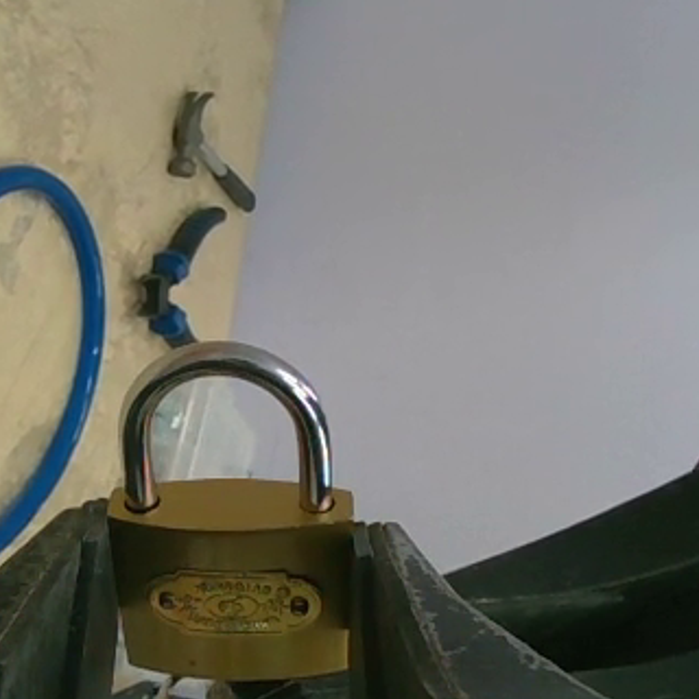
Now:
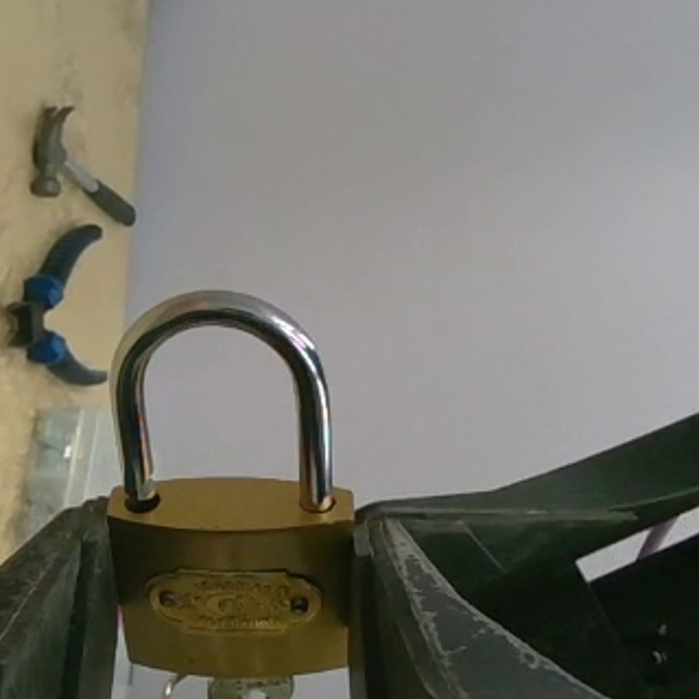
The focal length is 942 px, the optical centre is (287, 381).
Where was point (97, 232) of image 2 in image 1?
[221, 215]
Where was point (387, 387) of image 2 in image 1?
[483, 390]
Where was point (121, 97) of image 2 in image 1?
[252, 86]
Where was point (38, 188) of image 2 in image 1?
[174, 168]
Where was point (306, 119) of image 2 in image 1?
[427, 121]
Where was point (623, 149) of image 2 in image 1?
out of view
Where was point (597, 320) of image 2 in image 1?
out of view
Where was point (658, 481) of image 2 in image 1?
moved
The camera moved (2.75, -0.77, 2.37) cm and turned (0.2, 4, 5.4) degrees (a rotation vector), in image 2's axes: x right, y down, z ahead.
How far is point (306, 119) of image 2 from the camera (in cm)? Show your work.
In image 1: (427, 121)
Lens distortion: small
Corrected for the turn = (427, 121) rotated by (-0.2, -4, -5.4) degrees = (336, 117)
Shift in x = 336 - 306 = 30 px
Pixels from centre = 336 - 287 = 49 px
Depth = (focal length × move right - pixels from centre × move ahead) / shift = (942 × 2.75 - 49 × 2.37) / 30 = (2590.5 - 116.13) / 30 = 2474.37 / 30 = 82.5 cm
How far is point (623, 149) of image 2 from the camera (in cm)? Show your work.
In image 1: out of view, so can't triangulate
Depth ≈ 77.0 cm
